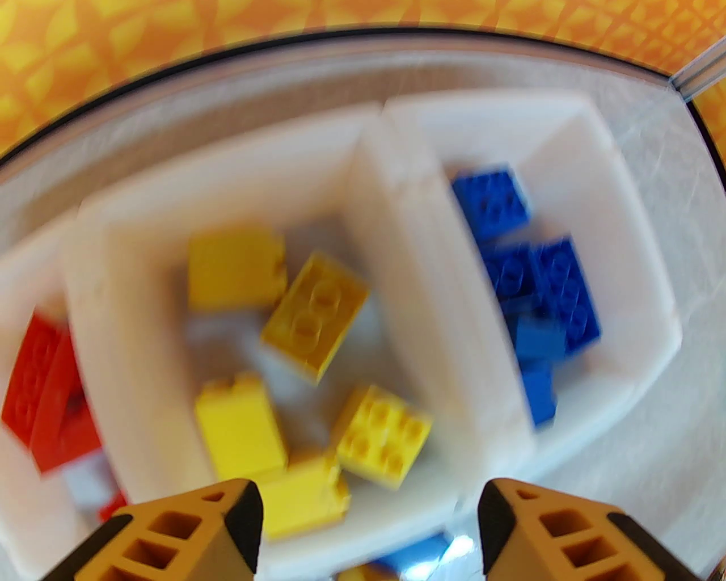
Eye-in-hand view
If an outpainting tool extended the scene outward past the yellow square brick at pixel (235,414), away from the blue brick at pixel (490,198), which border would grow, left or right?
left
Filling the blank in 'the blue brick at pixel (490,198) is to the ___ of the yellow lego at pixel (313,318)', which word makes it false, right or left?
left
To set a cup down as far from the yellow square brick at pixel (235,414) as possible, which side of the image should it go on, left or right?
right
